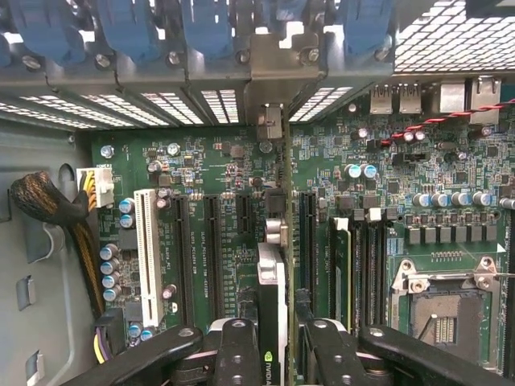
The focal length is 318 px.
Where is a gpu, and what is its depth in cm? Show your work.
Pixel: (273, 306)
Opposite edges: (258, 314), (287, 313)
Span in the image = √((287 − 258)² + (314 − 313)²) = 29 px
Actual span ≈ 1.2 cm
Distance = focal length × actual span / span in the image = 318 × 1.2 / 29 = 13.2 cm
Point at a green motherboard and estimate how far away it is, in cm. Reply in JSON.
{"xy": [202, 169], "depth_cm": 20.3}
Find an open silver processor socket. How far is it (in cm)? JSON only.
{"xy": [443, 309], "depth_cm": 21.5}
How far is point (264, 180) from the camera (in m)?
0.205
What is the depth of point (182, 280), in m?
0.208
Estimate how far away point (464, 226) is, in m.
0.207
